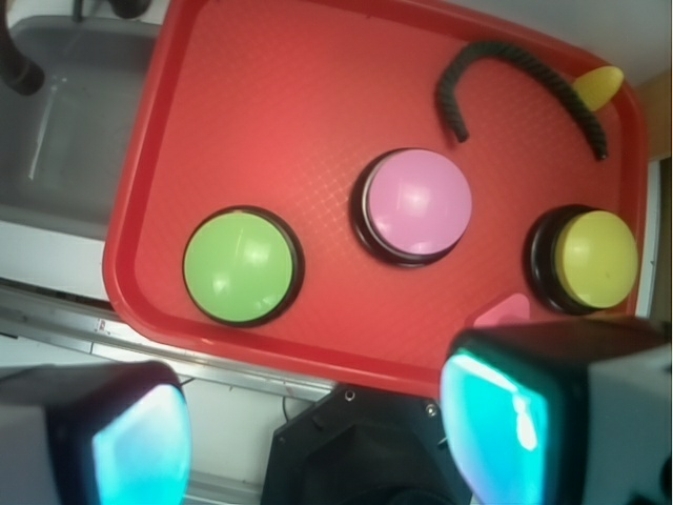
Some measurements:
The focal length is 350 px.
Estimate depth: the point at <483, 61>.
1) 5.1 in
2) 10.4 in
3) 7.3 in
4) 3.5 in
2)
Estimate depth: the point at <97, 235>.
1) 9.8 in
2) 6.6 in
1)
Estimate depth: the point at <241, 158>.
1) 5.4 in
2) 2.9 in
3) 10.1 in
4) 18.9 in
3)
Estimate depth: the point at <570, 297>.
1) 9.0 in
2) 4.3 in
1)
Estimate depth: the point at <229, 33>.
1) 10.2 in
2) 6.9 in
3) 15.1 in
1)
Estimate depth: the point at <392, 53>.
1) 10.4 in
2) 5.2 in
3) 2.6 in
1)
